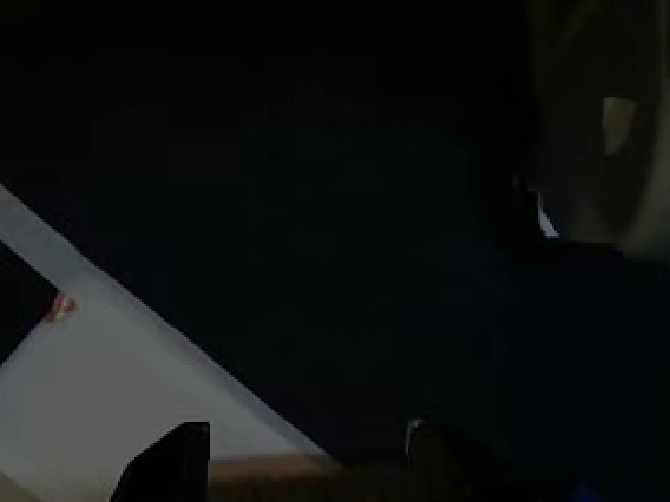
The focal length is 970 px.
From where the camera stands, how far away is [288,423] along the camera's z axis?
0.69m

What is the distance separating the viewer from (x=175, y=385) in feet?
2.22

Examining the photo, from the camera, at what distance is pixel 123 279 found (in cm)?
64.8

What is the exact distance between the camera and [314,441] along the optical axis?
696 millimetres

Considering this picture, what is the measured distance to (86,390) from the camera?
2.205ft

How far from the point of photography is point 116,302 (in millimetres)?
652

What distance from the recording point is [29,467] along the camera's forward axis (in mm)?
687

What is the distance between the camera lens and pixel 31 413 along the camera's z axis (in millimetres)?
676
